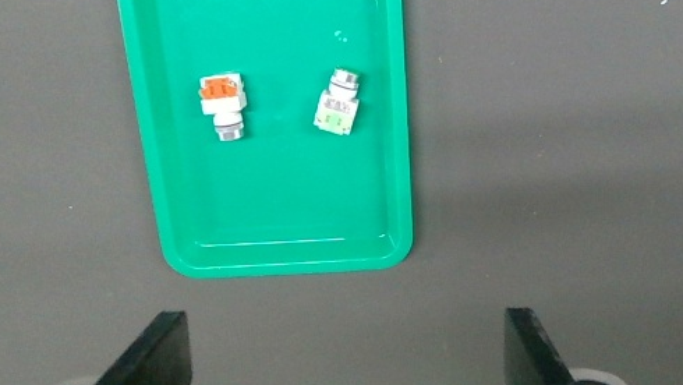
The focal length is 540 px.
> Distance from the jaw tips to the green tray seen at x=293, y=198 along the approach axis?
16.3 in.
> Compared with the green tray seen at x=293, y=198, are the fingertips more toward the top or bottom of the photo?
Bottom.
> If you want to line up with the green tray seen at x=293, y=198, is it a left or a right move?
Left.
